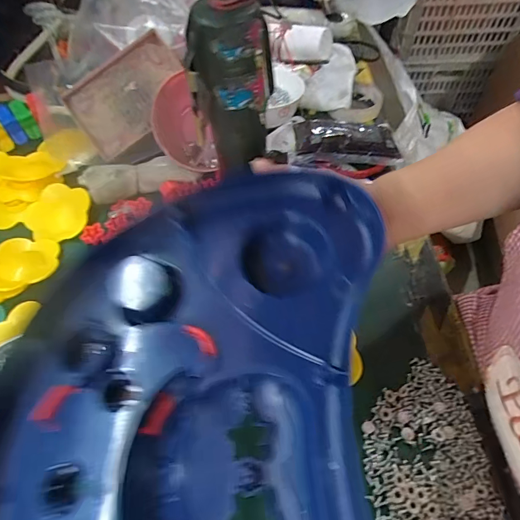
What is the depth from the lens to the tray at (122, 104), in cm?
49.3
